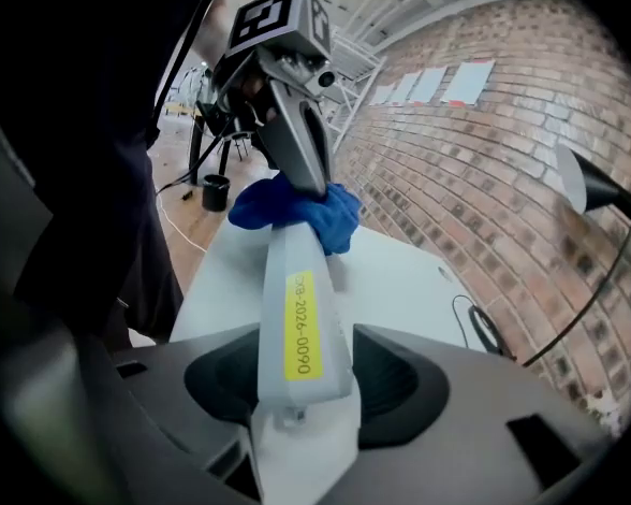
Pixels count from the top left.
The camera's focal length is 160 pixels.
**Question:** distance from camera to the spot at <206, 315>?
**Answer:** Around 10.0 cm

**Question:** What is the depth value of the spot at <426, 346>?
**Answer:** Around 6.3 cm

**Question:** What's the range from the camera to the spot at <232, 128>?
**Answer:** Around 12.2 cm

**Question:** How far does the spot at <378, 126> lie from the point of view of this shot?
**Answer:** Around 93.4 cm

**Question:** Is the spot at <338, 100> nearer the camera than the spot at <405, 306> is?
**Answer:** Nope

